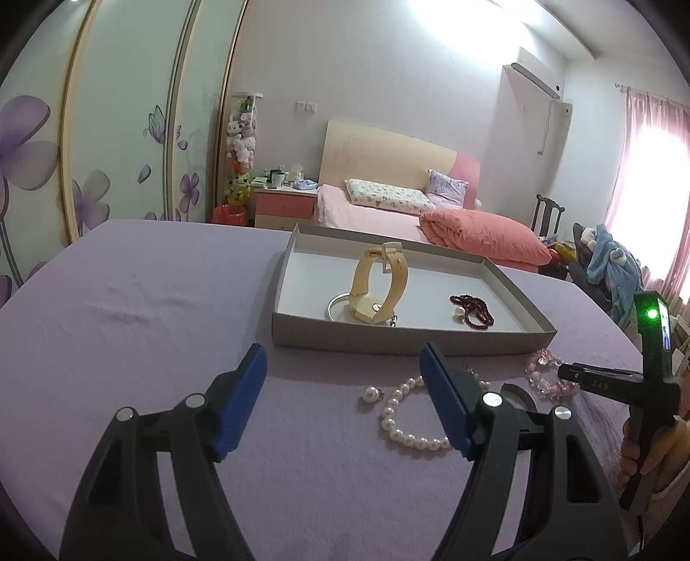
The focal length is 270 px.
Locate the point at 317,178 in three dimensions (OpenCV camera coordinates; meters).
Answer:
(-0.218, -0.867, 2.108)

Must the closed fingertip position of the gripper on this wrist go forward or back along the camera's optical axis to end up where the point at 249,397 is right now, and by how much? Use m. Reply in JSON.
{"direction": "back", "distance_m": 0.045}

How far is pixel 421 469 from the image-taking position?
13.7cm

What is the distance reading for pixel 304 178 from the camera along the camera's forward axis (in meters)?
2.092

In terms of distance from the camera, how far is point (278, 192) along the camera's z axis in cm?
179.7

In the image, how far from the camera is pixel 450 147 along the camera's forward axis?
6.803ft

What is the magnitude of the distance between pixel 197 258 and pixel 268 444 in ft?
0.842

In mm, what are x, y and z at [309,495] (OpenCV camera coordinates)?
(-19, 122, 114)

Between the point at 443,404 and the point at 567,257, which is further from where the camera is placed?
the point at 567,257

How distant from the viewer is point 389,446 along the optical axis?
15.1 cm

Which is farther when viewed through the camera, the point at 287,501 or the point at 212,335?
the point at 212,335

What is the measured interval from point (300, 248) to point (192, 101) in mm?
1556

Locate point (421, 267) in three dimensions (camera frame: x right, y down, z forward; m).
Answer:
(0.120, -0.022, 0.395)

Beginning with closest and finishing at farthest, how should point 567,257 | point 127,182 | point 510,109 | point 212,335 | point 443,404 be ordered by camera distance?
point 443,404, point 212,335, point 127,182, point 567,257, point 510,109

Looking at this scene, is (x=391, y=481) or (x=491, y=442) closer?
(x=491, y=442)

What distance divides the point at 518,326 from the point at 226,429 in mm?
363

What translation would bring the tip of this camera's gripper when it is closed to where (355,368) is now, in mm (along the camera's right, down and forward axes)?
(10, 36, 78)

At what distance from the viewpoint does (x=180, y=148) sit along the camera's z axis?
3.904 feet

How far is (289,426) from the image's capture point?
0.504 ft

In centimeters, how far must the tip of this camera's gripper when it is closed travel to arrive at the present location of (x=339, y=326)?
7.2

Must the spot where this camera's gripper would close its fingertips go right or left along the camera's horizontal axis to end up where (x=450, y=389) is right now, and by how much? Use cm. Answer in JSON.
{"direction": "right", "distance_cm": 3.6}

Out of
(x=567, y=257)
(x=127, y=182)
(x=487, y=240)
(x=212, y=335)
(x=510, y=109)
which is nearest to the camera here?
(x=212, y=335)

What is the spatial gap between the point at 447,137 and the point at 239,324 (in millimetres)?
2479

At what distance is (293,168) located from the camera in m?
2.038

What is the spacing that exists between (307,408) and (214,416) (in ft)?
0.376

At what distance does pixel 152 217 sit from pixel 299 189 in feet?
3.546

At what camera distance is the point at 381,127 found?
1.943m
